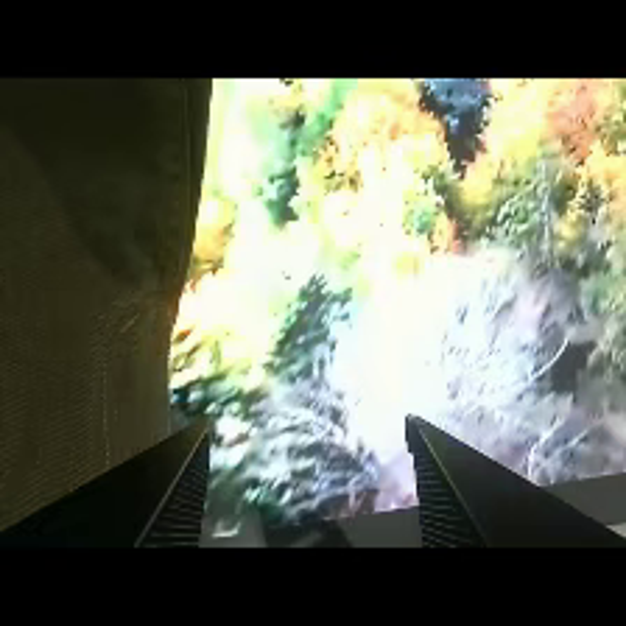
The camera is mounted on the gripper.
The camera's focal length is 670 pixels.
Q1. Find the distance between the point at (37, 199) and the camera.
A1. 11.3 inches

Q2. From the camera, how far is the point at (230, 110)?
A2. 12.7 inches

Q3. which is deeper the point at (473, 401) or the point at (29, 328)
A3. The point at (473, 401)

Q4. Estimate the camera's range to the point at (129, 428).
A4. 12.0 inches

